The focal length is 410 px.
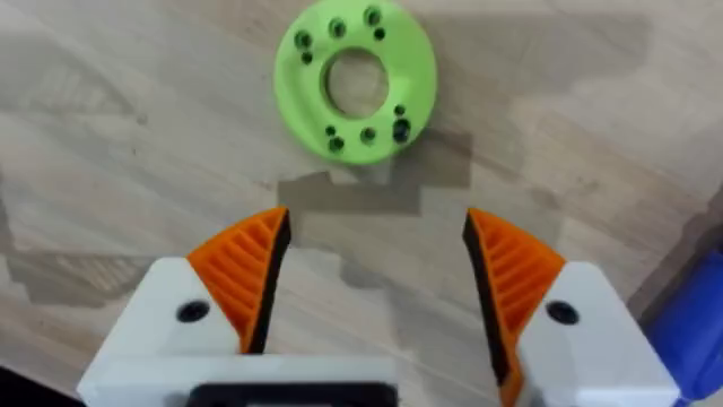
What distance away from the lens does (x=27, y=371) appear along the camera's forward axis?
32.5 cm

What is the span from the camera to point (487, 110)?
0.804 feet

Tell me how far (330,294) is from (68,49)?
0.22m

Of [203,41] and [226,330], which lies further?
[203,41]

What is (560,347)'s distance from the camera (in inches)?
3.50

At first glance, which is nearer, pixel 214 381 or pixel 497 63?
pixel 214 381

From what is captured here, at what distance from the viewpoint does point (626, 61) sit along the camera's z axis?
0.23m

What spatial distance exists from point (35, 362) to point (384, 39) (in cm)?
35.8

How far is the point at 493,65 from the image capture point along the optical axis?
236 millimetres

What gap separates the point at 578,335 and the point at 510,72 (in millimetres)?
182

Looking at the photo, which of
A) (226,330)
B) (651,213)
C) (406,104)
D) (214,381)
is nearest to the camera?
(214,381)

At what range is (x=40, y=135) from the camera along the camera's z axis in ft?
0.86

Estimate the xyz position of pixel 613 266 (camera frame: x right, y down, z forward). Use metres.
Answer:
(0.165, 0.046, 0.275)

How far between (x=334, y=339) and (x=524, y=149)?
0.612 feet

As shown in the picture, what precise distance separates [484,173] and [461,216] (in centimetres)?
3.1

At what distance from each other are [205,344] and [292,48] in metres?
0.15

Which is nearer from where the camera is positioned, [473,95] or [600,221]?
[473,95]

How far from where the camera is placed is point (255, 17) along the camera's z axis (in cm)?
23.3

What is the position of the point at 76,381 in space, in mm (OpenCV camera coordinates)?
(-230, 146, 326)

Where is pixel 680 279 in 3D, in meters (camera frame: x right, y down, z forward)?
(0.211, 0.055, 0.276)

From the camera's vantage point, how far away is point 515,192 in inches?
10.28

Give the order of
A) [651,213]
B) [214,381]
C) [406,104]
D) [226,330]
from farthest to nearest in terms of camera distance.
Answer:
[651,213] → [406,104] → [226,330] → [214,381]

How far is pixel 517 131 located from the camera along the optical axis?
24.8cm
